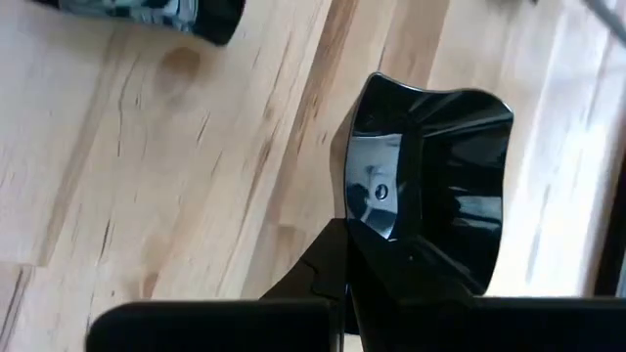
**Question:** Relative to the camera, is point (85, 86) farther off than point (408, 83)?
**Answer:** no

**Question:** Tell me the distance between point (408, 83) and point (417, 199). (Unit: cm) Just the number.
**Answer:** 10.9

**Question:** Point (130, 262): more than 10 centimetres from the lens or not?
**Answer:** yes

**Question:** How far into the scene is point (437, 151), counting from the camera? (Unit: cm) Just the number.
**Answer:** 14.3

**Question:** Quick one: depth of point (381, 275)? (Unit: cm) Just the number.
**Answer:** 6.7

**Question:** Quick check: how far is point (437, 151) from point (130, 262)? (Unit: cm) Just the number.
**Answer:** 15.4

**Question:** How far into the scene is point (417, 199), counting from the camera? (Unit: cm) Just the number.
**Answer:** 14.3

